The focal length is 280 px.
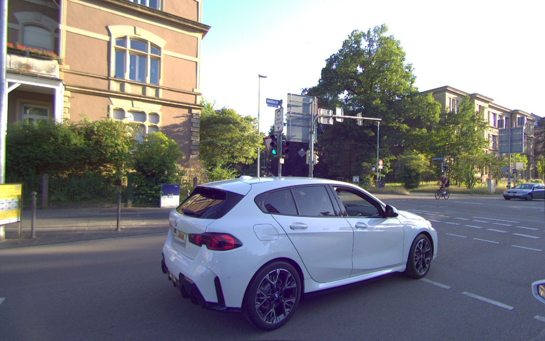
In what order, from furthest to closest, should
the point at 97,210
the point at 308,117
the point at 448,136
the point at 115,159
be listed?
the point at 448,136
the point at 308,117
the point at 115,159
the point at 97,210

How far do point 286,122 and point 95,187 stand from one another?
10.7 meters

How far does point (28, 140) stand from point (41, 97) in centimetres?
590

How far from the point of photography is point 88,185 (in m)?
12.2

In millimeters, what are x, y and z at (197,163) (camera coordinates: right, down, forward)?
(-4431, -501, 16058)

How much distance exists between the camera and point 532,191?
22992mm

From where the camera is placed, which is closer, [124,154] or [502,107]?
[124,154]

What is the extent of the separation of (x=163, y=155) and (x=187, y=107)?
6852mm

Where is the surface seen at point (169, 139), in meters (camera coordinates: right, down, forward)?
(-5.56, -1.70, 14.78)

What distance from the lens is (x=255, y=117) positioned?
770 inches

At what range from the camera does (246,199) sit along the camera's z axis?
2878 millimetres

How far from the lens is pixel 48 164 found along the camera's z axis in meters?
11.8

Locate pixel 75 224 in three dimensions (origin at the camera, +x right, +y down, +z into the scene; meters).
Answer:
(-5.66, 1.43, 7.97)

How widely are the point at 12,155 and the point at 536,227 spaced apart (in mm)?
18546

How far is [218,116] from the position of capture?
18.5 meters

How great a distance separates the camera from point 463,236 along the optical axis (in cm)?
712

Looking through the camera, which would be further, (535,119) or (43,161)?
(535,119)

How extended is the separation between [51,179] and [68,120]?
450 cm

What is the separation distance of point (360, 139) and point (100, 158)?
126ft

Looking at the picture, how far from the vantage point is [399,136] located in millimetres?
44111

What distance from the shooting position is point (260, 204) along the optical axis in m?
2.96

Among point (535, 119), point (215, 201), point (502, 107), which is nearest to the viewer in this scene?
point (215, 201)

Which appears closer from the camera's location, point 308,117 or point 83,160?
point 83,160
